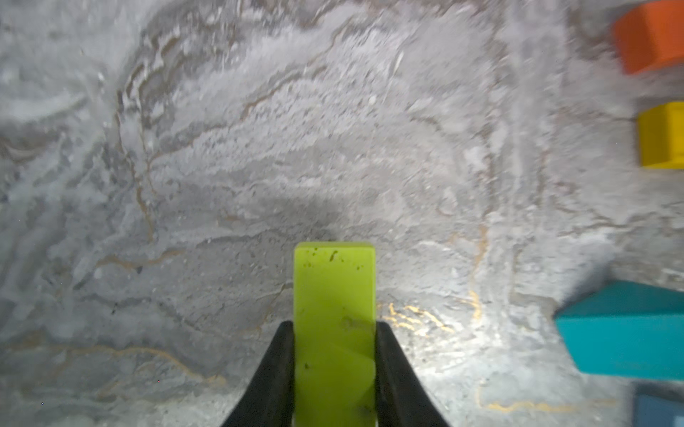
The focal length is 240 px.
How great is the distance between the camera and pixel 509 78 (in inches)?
5.21

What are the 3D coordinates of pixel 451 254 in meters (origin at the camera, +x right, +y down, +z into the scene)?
(0.060, 0.026, 0.125)

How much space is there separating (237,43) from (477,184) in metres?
0.151

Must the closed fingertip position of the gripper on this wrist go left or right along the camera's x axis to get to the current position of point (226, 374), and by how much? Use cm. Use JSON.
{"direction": "left", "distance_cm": 5.6}

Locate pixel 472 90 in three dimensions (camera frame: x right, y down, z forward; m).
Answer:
(0.075, -0.058, 0.132)

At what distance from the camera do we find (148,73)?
0.133m

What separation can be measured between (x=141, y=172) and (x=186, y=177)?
0.081 feet

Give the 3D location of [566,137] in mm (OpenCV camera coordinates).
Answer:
(125, -33, 130)

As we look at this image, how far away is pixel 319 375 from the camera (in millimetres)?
81

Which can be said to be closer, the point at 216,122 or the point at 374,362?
the point at 374,362

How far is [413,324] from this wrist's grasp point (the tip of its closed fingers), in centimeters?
4.9

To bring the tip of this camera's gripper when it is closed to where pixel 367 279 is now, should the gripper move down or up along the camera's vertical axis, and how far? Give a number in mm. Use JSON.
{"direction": "up", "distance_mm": 25}

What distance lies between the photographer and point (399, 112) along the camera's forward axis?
13.1cm

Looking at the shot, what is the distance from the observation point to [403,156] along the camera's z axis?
0.425ft

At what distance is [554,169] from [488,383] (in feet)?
0.361

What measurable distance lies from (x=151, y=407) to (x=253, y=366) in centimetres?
5.4

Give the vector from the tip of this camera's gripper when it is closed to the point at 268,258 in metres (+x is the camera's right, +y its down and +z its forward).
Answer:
(-0.036, -0.023, 0.030)

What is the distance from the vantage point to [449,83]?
132 millimetres

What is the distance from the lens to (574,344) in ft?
0.384

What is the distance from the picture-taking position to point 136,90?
133 millimetres

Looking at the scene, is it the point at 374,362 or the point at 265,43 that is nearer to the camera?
the point at 374,362

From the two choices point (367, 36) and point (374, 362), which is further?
point (367, 36)

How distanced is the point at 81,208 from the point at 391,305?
17.1 cm

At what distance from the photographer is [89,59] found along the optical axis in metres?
0.134

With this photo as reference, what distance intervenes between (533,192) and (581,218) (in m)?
0.028
